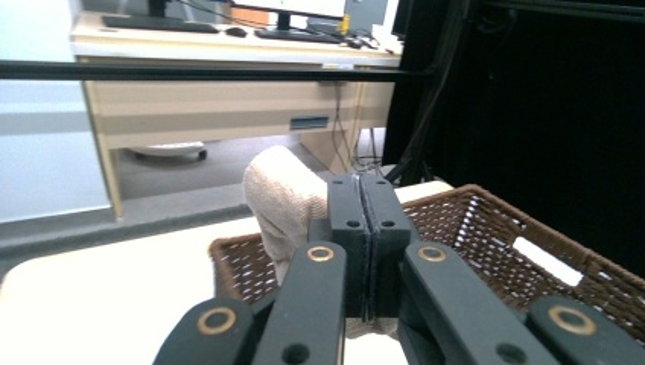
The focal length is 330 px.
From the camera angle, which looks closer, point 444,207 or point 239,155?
point 444,207

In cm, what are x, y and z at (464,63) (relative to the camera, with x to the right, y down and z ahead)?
(63.1, -53.3, 146.3)

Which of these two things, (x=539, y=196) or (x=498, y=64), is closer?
(x=539, y=196)

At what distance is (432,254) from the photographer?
73mm

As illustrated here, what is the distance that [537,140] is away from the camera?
1211mm

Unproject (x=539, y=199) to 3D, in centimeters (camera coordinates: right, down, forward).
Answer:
(81.2, 6.5, 123.1)

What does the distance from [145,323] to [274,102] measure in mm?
1313

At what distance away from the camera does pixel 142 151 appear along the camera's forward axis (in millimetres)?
1843

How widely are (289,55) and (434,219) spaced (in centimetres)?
115.1

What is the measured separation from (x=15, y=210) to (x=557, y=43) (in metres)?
2.05

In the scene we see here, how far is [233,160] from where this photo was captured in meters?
2.05

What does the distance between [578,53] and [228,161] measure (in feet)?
5.64

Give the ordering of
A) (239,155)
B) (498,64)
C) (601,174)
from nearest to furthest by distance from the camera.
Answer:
(601,174) → (498,64) → (239,155)

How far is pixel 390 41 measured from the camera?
1.97 metres

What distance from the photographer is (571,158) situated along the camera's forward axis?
1.11 m

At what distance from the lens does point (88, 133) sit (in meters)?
1.23

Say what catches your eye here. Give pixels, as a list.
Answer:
- beige sock (285,201)

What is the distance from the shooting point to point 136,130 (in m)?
1.34
